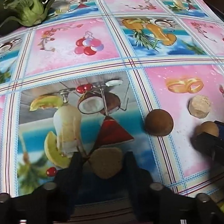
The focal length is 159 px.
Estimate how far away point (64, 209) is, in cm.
6.7
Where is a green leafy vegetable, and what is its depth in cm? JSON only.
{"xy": [26, 8], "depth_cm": 20.2}
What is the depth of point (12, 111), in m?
0.150
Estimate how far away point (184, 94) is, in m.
0.152
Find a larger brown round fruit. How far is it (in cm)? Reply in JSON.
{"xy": [159, 123], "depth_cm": 11.6}
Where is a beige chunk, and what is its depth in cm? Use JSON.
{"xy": [199, 106], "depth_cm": 13.0}
